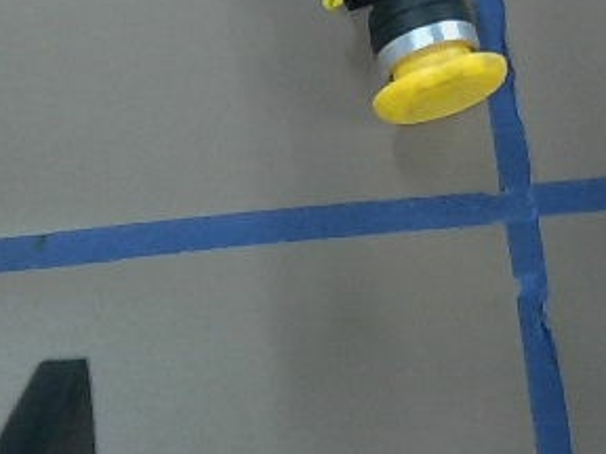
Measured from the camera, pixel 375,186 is 29 centimeters away.
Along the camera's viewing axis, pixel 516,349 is 28 centimeters out.
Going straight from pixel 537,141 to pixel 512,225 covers 3 centimeters.
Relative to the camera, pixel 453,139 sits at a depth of 29 centimeters.
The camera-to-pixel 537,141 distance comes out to 29 centimeters.
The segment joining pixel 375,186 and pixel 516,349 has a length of 6 centimeters.
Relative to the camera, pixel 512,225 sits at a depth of 29 centimeters.
